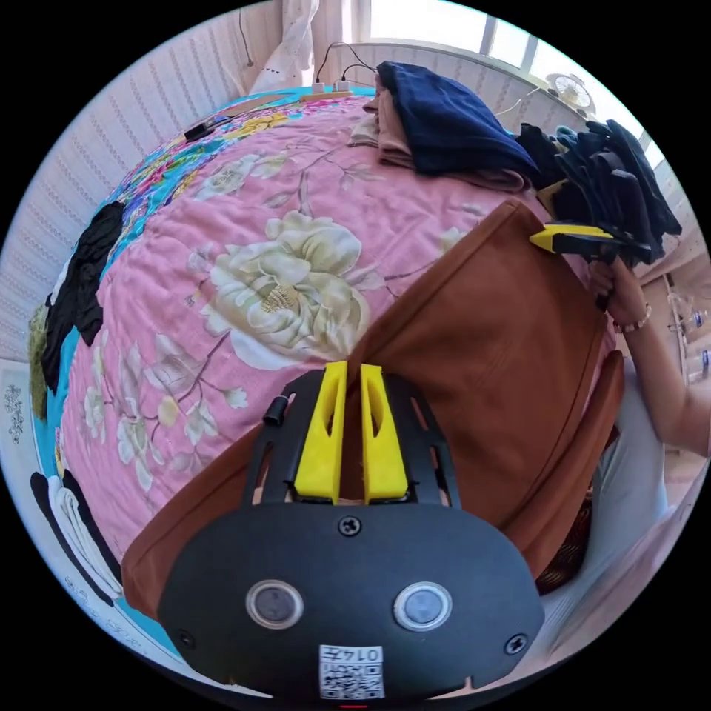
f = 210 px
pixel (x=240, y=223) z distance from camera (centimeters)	20.4
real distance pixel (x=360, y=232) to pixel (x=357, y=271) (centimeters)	5.3
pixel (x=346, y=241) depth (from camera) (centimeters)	19.9
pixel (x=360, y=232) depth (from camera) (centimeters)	20.1
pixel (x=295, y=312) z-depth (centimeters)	19.1
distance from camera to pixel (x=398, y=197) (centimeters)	21.5
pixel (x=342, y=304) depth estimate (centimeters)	18.8
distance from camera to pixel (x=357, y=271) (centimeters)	19.2
